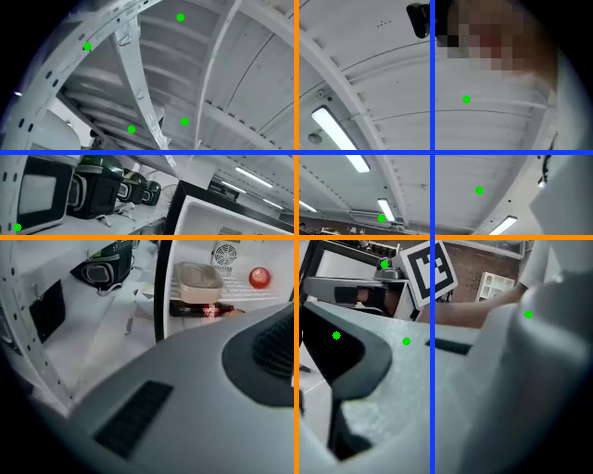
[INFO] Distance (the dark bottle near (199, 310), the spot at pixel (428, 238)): 5.09 meters
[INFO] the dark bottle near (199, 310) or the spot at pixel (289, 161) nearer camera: the dark bottle near (199, 310)
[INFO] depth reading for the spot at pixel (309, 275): 0.44 meters
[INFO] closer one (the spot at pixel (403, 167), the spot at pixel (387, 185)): the spot at pixel (403, 167)
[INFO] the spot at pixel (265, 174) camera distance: 4.20 meters
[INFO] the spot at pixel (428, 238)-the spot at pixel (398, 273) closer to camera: the spot at pixel (398, 273)
